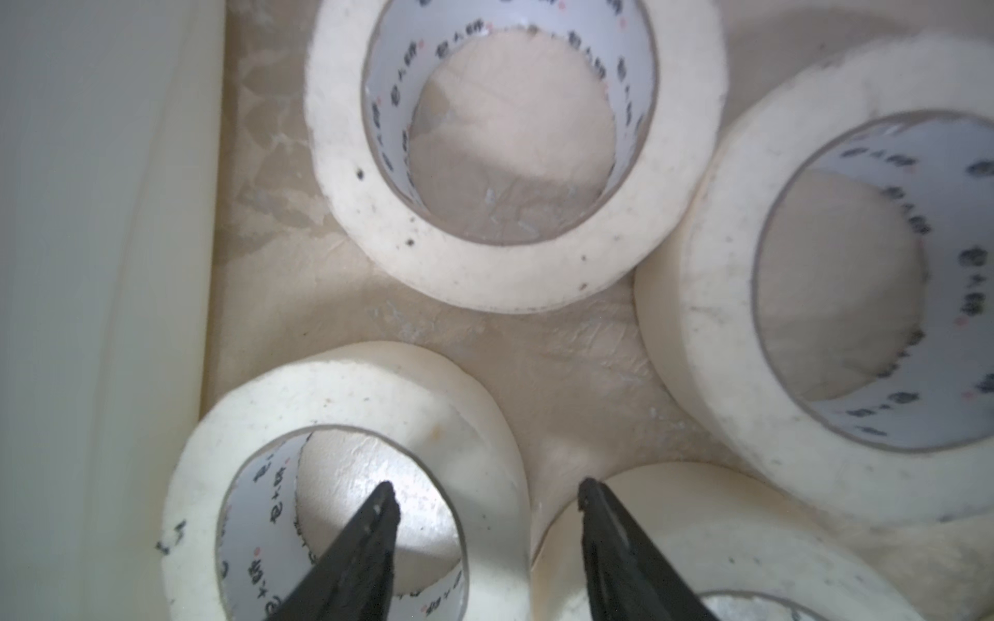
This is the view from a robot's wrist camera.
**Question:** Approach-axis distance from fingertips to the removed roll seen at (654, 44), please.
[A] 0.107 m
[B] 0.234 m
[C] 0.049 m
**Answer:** [C] 0.049 m

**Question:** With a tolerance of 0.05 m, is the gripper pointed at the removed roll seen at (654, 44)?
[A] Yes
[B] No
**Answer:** [B] No

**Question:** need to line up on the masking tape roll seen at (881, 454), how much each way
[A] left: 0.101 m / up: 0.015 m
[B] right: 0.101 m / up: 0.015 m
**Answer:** [B] right: 0.101 m / up: 0.015 m

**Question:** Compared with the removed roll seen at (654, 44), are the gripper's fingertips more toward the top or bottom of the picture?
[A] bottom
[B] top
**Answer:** [A] bottom

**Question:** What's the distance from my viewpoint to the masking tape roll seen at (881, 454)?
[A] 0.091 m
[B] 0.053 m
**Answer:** [A] 0.091 m

